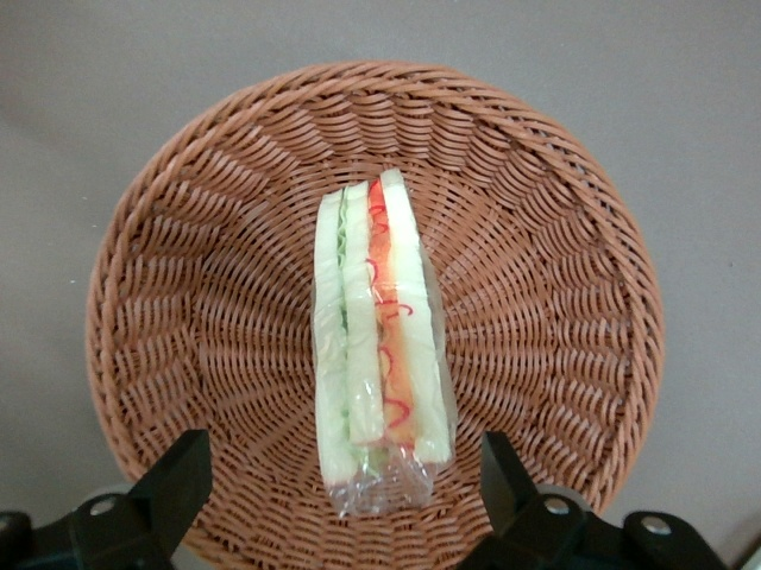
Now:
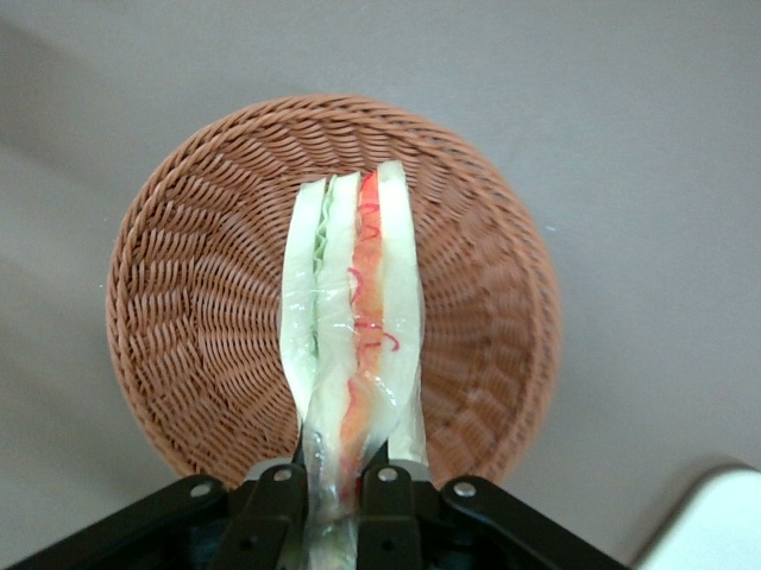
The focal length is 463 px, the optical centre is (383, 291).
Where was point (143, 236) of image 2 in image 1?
[145, 224]
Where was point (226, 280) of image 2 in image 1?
[242, 286]
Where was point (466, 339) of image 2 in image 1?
[528, 370]
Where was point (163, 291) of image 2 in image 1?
[162, 295]
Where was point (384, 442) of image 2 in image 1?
moved
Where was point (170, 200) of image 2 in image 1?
[185, 179]
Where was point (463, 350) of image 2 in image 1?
[523, 384]
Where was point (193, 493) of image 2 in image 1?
on the gripper
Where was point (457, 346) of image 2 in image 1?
[516, 378]
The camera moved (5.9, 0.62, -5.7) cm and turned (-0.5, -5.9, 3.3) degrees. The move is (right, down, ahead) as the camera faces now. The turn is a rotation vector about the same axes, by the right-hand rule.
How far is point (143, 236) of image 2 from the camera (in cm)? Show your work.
Same point in image 1: (145, 224)
Lens distortion: small
Corrected for the turn = (145, 224) rotated by (0.5, 5.9, -3.3) degrees = (199, 235)
Parallax in x = 199 - 143 = 56 px
Pixels from centre = 199 - 383 = -184 px
Depth = (focal length * move right - pixels from centre * move ahead) / parallax = (463 * 5.9 - (-184) * (-5.7)) / 56 = (2731.7 - 1048.8) / 56 = 1682.9 / 56 = 30.1 cm
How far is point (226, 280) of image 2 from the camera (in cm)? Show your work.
Same point in image 1: (242, 286)
Lens distortion: small
Corrected for the turn = (242, 286) rotated by (0.5, 5.9, -3.3) degrees = (292, 289)
Parallax in x = 292 - 226 = 66 px
Pixels from centre = 292 - 383 = -91 px
Depth = (focal length * move right - pixels from centre * move ahead) / parallax = (463 * 5.9 - (-91) * (-5.7)) / 66 = (2731.7 - 518.7) / 66 = 2213 / 66 = 33.5 cm
